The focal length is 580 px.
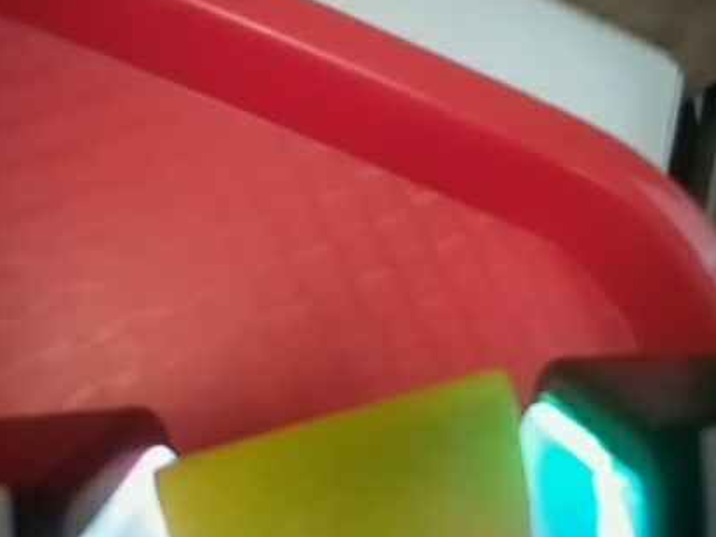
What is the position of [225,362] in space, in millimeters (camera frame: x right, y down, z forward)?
(-23, 16, 98)

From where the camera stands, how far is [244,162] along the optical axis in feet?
0.34

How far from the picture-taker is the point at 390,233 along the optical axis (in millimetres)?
108

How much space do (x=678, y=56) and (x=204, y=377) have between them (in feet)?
0.43

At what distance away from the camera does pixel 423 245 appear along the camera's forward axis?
0.11 metres

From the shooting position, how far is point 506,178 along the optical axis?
10.5cm

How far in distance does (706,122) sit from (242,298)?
0.387 ft

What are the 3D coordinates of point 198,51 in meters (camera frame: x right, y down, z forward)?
(-0.028, -0.038, 0.098)

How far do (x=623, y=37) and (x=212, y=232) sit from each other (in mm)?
109

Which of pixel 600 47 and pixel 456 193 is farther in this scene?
pixel 600 47

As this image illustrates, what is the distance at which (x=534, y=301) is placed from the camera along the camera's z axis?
0.11m

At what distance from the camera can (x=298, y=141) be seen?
107 mm

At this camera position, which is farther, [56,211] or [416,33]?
[416,33]

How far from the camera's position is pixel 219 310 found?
0.10 meters

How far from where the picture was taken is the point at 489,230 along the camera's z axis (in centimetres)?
11.2

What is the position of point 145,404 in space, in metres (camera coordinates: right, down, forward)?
(-0.035, 0.022, 0.095)

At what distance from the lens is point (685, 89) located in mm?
139

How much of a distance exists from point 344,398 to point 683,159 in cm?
10.1

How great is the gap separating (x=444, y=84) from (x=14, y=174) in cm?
7.6

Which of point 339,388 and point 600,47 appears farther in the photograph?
point 600,47
